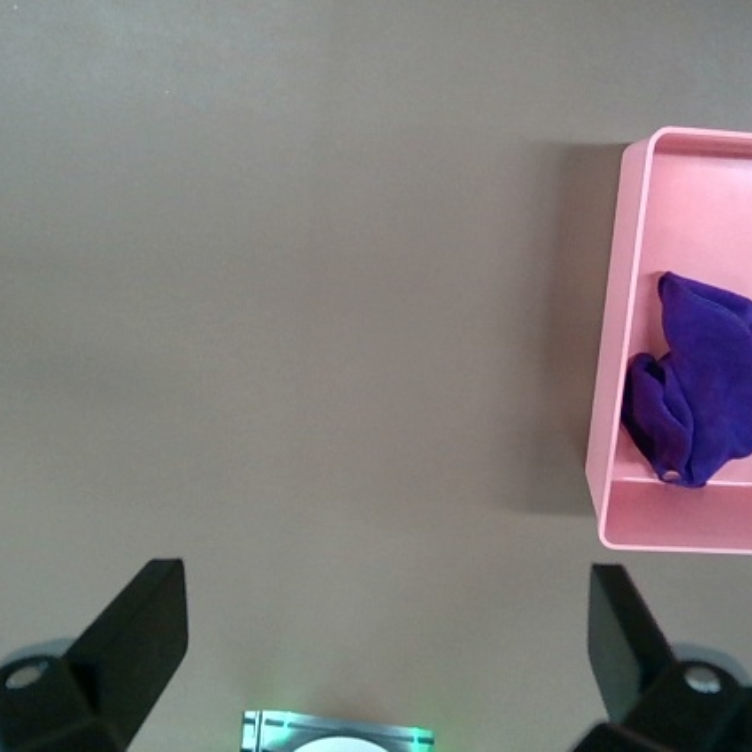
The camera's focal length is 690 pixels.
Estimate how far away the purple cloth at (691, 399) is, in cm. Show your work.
True size ≈ 16.8 cm
Endpoints: (685, 484), (700, 283)
Apparent size = √((700 - 685)² + (484 - 283)²) = 202 px
Depth = focal length × true size / apparent size = 690 × 16.8 / 202 = 57.4 cm
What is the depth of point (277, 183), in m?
0.566
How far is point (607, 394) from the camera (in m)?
0.560
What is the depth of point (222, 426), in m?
0.620
